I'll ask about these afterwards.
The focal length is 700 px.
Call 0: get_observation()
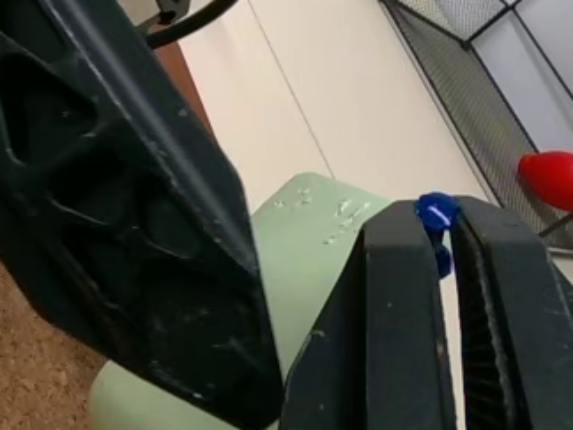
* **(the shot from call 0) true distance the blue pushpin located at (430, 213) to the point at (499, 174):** 494 mm
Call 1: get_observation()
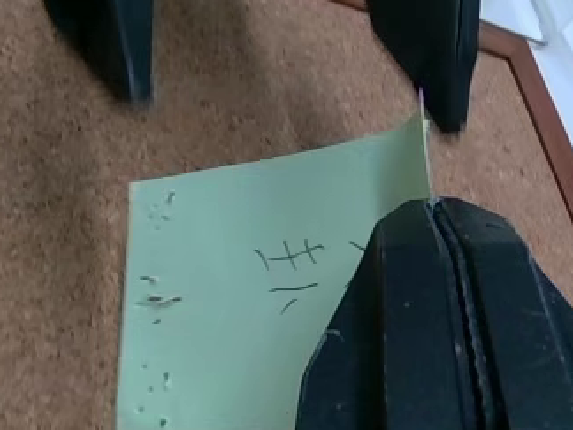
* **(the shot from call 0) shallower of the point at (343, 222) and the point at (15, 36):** The point at (15, 36)
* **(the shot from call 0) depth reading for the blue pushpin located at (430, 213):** 86 mm
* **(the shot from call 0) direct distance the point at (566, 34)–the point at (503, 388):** 683 mm
